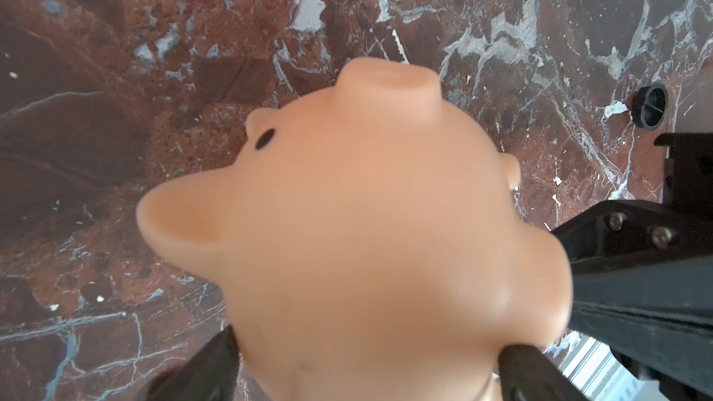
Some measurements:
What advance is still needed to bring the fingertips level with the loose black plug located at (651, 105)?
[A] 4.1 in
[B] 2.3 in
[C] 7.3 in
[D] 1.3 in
C
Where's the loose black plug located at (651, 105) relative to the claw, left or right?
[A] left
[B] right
B
